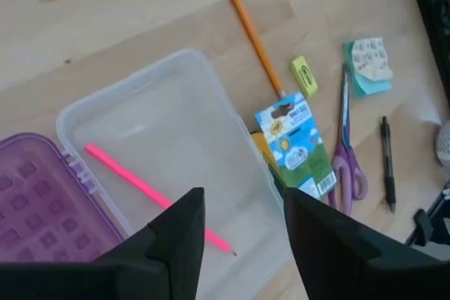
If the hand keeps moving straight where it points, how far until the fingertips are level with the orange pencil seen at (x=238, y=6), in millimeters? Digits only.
245
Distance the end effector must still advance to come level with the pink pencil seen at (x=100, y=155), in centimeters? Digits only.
12.1
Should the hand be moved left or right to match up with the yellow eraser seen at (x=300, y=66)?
right
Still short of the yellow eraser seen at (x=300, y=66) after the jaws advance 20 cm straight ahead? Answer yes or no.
Yes
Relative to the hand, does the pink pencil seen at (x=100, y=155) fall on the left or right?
left
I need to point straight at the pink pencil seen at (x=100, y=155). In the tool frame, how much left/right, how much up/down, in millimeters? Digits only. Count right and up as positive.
(-104, -28)
